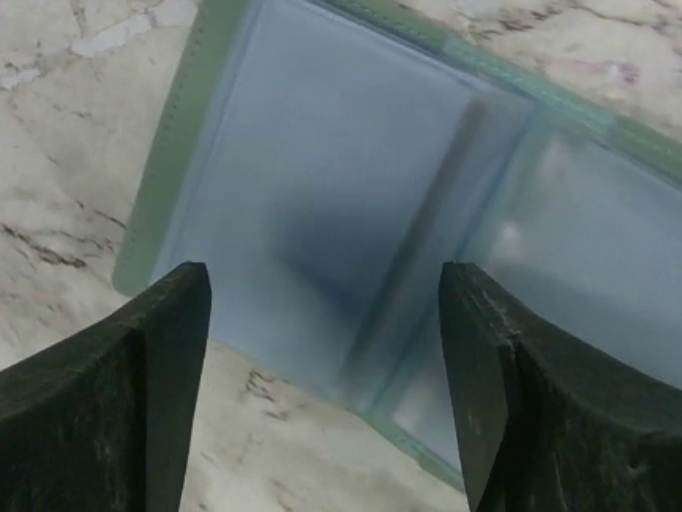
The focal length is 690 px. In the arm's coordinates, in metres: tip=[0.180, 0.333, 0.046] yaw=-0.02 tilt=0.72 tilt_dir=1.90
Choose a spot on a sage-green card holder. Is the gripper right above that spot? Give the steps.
Sage-green card holder: at (368, 157)
Going straight down, the gripper lands at: (364, 238)
Error right in the image ≈ 0.002 m
Error up in the image ≈ 0.022 m
Image right, in the arm's axes = (cos(yaw), sin(yaw)) = (cos(-0.02), sin(-0.02)) = (1.000, -0.020)
Image up, in the arm's axes = (-sin(yaw), cos(yaw)) = (0.020, 1.000)
Move = error right * image right + error up * image up = 0.002 * (1.000, -0.020) + 0.022 * (0.020, 1.000) = (0.002, 0.022) m
Goal = tip + move = (0.180, 0.333) + (0.002, 0.022) = (0.182, 0.355) m
Distance to move = sqrt(0.002^2 + 0.022^2) = 0.022 m
Lined up (within 0.02 m)? 0.022 >= 0.02, so no
